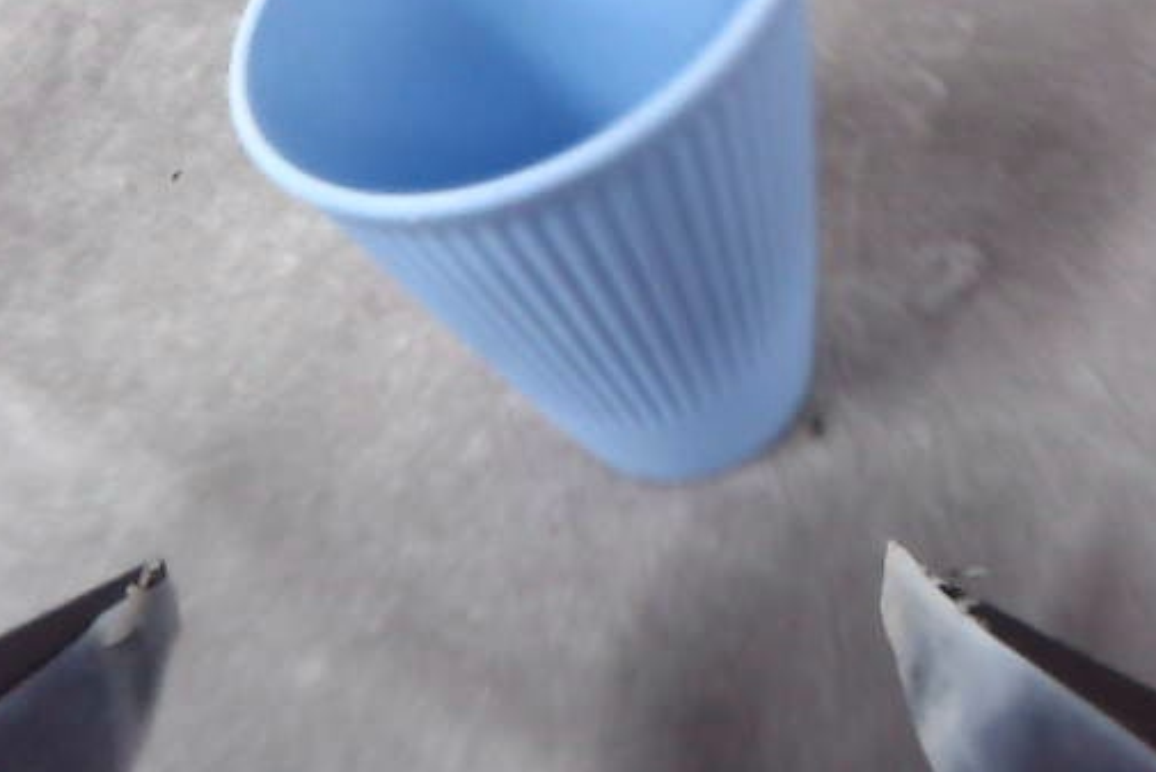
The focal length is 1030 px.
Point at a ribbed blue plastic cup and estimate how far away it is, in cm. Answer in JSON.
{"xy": [525, 60], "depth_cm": 18.5}
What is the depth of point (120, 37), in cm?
36.9
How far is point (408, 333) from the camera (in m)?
0.258
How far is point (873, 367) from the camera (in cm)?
21.0
